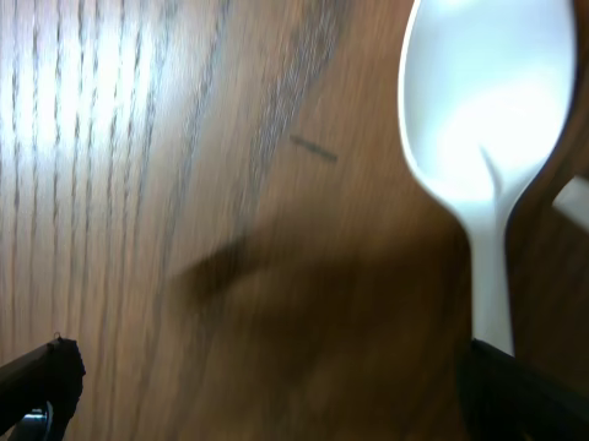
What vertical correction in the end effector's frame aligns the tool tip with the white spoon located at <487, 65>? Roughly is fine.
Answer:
The up/down offset of the white spoon located at <487, 65> from the tool axis, in the end effector's frame, is 0.06 m up.
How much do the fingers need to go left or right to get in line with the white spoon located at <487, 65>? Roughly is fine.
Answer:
The TCP must translate sideways to align with the white spoon located at <487, 65>, by 0.06 m right.
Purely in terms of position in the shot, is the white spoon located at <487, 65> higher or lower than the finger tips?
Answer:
The white spoon located at <487, 65> is higher in the shot.
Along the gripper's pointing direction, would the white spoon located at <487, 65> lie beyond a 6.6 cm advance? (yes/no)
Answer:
No.
